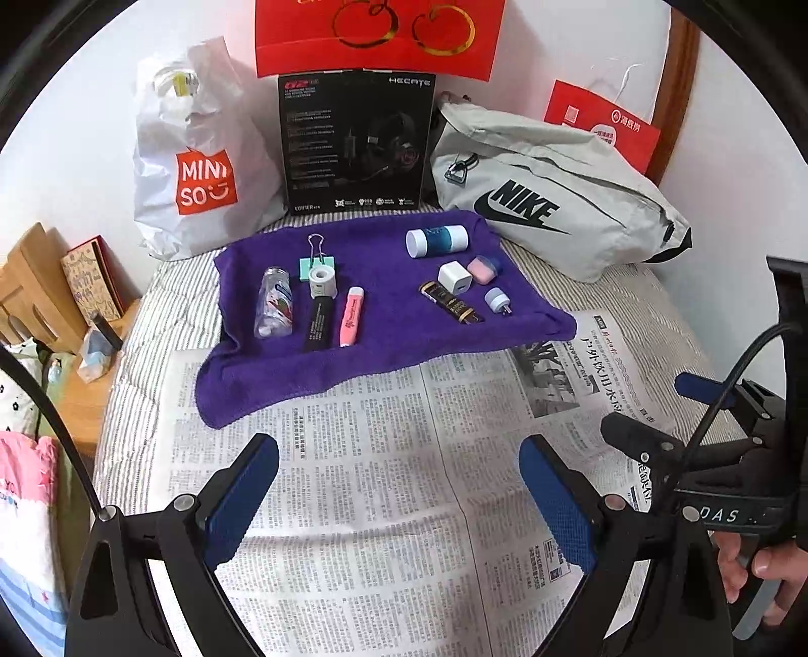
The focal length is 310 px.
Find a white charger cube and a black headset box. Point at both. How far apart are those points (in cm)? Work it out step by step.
White charger cube: at (453, 278), depth ≈ 32.9 cm
Black headset box: at (356, 144), depth ≈ 35.7 cm
Gap in the image plane ≈ 23.7 cm
Depth gap = 35.7 - 32.9 = 2.8 cm
Straight-line distance = √(gap in the image plane² + depth gap²) = √(23.7² + 2.8²) = 23.9 cm
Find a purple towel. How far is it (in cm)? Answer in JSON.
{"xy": [384, 349], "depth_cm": 26.2}
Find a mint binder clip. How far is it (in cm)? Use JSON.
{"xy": [316, 260], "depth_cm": 34.0}
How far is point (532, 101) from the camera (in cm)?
37.9
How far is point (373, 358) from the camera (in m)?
0.27
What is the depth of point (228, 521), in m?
0.07
